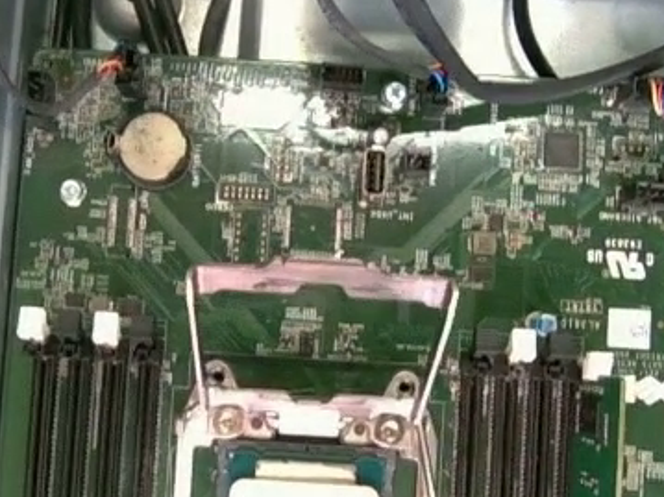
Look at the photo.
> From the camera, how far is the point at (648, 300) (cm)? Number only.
22.3
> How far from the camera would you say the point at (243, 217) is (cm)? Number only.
22.0
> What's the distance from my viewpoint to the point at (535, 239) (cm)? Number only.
22.4
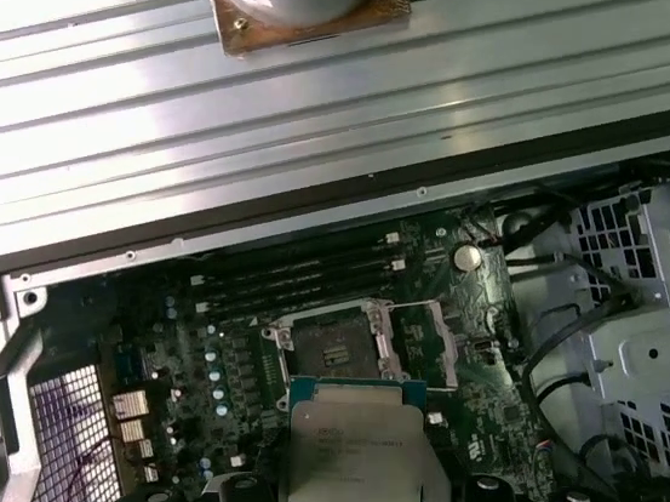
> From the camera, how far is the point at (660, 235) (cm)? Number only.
29.4
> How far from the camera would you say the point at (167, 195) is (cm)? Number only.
39.4
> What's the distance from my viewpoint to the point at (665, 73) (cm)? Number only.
40.7
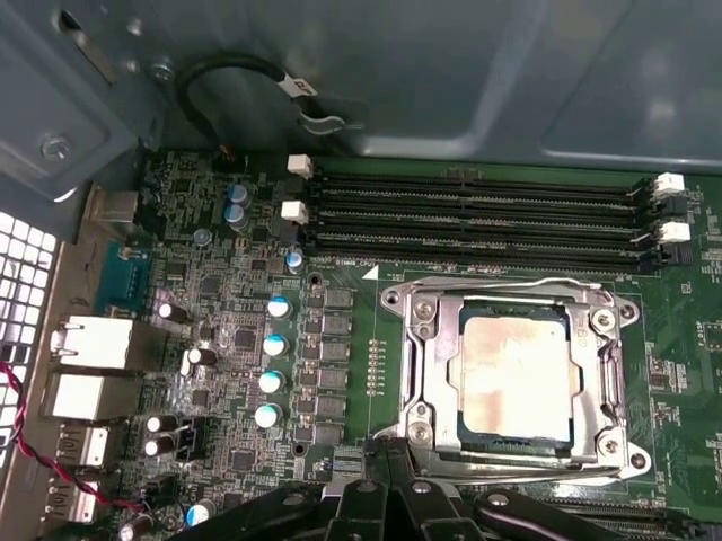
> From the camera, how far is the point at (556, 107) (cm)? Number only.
15.9
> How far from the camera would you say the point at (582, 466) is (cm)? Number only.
16.1
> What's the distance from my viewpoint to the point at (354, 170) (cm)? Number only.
19.5
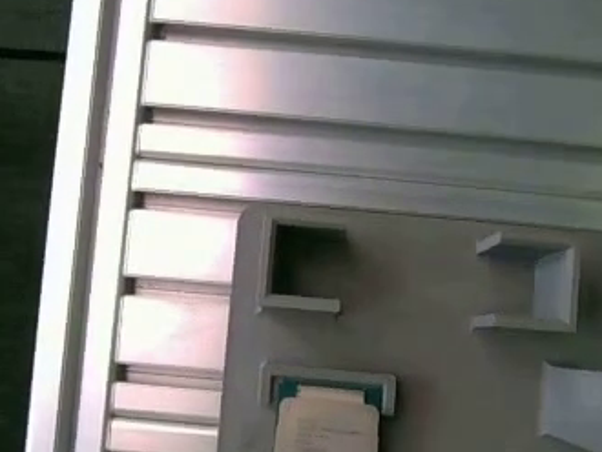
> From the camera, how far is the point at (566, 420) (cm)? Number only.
28.9
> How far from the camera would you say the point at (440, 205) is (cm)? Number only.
33.5
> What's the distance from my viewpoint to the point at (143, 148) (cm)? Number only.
34.0
